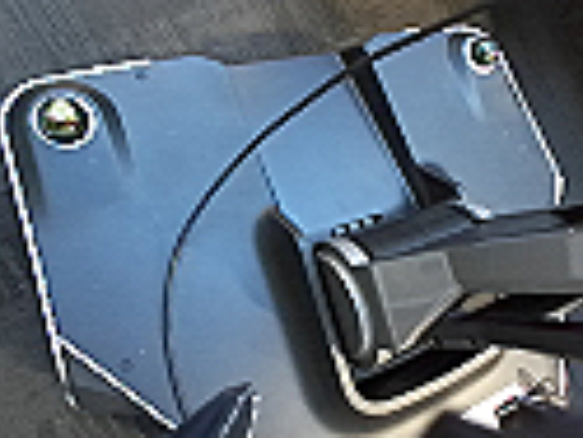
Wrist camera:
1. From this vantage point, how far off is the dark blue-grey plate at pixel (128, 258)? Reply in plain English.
In this image, the depth of the dark blue-grey plate at pixel (128, 258) is roughly 381 mm.
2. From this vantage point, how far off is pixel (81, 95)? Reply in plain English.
In this image, the depth of pixel (81, 95) is roughly 397 mm.
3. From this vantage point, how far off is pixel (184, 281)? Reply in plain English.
In this image, the depth of pixel (184, 281) is roughly 387 mm.
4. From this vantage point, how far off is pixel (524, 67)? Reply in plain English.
In this image, the depth of pixel (524, 67) is roughly 1061 mm.
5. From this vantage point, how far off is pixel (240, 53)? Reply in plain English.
In this image, the depth of pixel (240, 53) is roughly 791 mm.
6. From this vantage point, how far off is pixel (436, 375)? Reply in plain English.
In this image, the depth of pixel (436, 375) is roughly 419 mm.
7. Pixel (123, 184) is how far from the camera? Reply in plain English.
Pixel (123, 184) lies at roughly 394 mm from the camera.
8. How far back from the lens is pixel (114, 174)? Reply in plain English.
From the viewpoint of this photo, pixel (114, 174) is 395 mm away.
